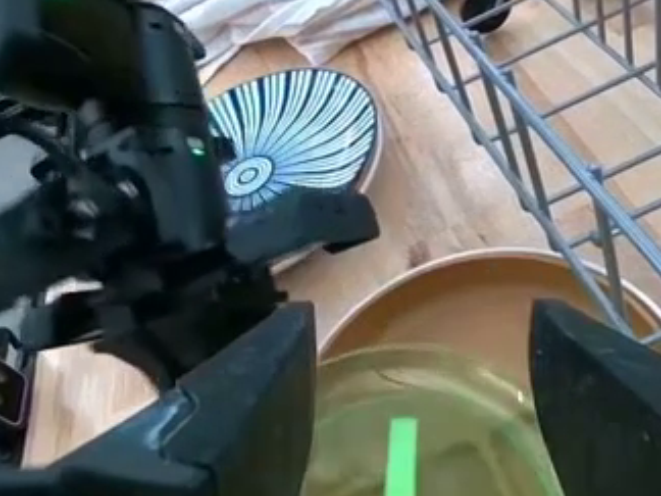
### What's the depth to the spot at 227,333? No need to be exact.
Roughly 27 centimetres.

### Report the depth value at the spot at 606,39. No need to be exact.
Estimated at 48 centimetres.

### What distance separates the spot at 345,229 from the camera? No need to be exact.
Approximately 24 centimetres.

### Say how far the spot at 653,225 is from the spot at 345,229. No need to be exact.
About 21 centimetres apart.

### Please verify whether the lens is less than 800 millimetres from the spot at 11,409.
yes

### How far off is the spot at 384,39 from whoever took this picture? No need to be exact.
Looks like 60 centimetres.

